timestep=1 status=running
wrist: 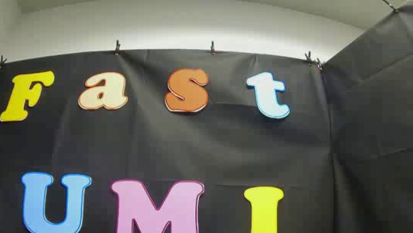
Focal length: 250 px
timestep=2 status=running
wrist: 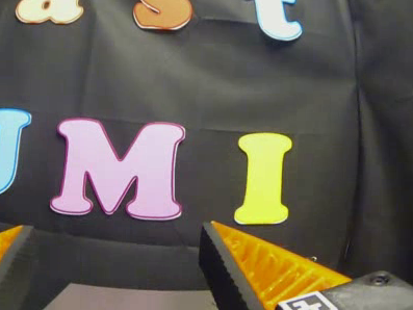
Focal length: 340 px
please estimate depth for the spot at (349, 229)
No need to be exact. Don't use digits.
thirty-nine inches
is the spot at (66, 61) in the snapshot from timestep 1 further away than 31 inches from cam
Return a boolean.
true
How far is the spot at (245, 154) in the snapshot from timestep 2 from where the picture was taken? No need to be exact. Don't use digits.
thirty-eight inches
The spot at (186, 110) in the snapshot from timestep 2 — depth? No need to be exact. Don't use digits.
thirty-eight inches
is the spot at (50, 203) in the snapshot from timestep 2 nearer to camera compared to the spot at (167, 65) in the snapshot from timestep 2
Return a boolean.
true
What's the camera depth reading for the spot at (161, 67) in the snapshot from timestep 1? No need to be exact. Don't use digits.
forty-seven inches
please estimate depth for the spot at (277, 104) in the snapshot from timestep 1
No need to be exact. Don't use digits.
forty-four inches
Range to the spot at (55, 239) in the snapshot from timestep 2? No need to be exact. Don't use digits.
thirty-three inches
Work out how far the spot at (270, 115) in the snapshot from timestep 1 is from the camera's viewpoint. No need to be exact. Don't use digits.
forty-two inches
